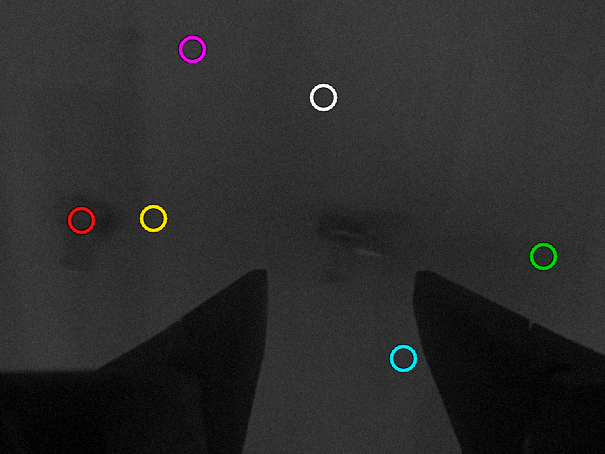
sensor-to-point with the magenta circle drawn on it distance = 12 centimeters.
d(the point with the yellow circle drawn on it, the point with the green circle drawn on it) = 12 centimeters.
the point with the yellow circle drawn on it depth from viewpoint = 13 centimeters.
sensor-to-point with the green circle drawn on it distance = 12 centimeters.
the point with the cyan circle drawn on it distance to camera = 13 centimeters.
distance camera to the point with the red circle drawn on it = 13 centimeters.
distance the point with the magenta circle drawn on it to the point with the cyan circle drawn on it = 12 centimeters.
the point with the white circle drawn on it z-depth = 12 centimeters.
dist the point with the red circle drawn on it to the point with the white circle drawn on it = 8 centimeters.
